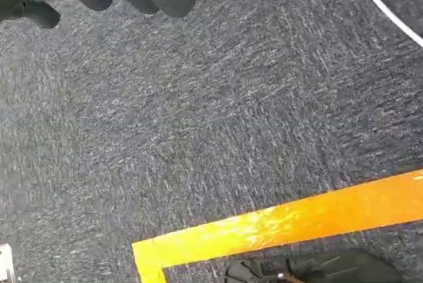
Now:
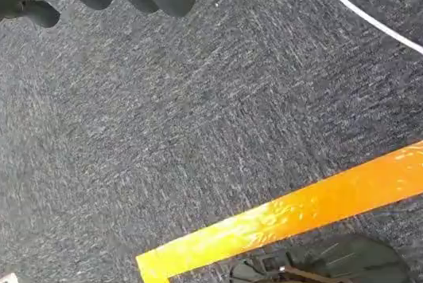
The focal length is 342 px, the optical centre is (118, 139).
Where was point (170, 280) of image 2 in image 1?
[164, 270]
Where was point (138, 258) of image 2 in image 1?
[134, 245]
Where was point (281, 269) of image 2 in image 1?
[280, 275]
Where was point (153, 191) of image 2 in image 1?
[156, 181]
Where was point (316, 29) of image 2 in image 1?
[348, 34]
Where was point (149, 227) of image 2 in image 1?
[149, 216]
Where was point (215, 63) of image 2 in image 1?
[237, 58]
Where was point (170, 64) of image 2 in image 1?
[189, 53]
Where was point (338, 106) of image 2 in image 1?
[360, 118]
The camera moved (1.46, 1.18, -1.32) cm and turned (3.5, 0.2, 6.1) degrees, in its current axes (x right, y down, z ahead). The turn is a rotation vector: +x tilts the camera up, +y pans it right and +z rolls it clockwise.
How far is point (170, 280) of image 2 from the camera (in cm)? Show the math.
In image 1: (164, 270)
Lens distortion: small
With the camera's turn undone = (164, 270) rotated by (-3.5, -0.2, -6.1) degrees = (179, 289)
Parallax in x = 179 - 170 = 9 px, too small to triangulate
Depth by eye ≈ 65.3 cm
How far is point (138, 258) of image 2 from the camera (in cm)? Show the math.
In image 1: (134, 245)
Lens distortion: small
With the camera's turn undone = (134, 245) rotated by (-3.5, -0.2, -6.1) degrees = (146, 266)
Parallax in x = 146 - 138 = 8 px, too small to triangulate
Depth by eye ≈ 70.2 cm
